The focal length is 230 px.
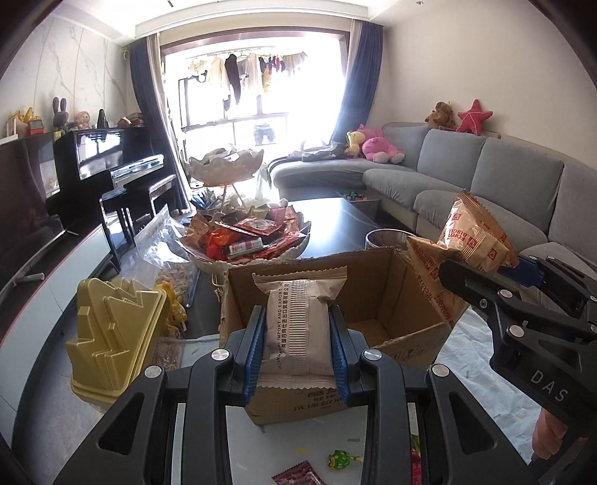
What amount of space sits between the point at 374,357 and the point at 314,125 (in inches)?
159.15

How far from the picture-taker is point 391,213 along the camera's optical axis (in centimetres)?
149.9

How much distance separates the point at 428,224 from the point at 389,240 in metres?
0.91

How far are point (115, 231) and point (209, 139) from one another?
8.526 ft

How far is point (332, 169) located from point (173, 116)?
3.09 m

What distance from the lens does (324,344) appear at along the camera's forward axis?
3.77 inches

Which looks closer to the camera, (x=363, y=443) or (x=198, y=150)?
(x=363, y=443)

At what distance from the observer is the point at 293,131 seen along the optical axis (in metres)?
3.61

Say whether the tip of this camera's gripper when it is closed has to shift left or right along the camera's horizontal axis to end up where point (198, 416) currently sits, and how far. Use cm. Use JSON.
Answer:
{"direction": "left", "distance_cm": 2.7}

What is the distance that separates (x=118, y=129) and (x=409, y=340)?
2461 millimetres

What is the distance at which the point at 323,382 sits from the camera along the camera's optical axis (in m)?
0.09

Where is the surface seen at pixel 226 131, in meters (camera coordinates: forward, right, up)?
(3.463, -1.201, 2.130)

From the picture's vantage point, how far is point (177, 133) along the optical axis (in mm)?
3095

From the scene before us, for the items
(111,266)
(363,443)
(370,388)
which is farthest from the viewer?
(111,266)

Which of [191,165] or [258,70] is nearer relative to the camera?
[191,165]

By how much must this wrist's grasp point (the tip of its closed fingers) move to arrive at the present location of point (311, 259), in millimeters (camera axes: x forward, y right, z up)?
(154, 20, 27)

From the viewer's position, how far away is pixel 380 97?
223.8 cm

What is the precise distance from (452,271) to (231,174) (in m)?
0.45

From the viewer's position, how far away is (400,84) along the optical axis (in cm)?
196.7

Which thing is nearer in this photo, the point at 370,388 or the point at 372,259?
the point at 370,388

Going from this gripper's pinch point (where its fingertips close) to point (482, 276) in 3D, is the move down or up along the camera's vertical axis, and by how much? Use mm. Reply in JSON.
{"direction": "up", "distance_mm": 23}

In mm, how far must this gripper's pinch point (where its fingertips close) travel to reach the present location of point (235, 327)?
137

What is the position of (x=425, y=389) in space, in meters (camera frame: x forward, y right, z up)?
(0.060, 0.044, -0.047)

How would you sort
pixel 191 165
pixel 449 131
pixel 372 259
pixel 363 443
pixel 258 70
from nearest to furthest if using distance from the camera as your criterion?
pixel 363 443
pixel 372 259
pixel 191 165
pixel 449 131
pixel 258 70

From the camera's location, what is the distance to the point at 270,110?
341.3 centimetres

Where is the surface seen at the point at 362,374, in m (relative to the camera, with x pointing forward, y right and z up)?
(0.072, 0.024, -0.044)

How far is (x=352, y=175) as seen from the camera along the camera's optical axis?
5.783 ft
